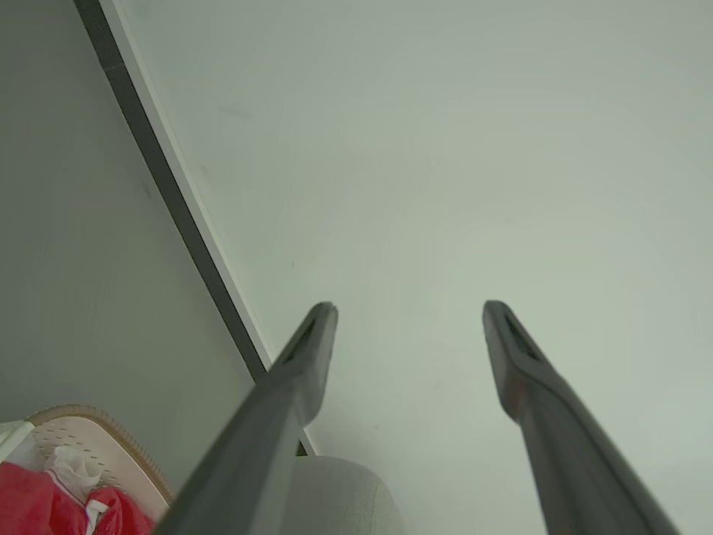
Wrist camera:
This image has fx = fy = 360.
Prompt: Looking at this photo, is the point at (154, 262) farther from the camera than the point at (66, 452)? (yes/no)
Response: yes

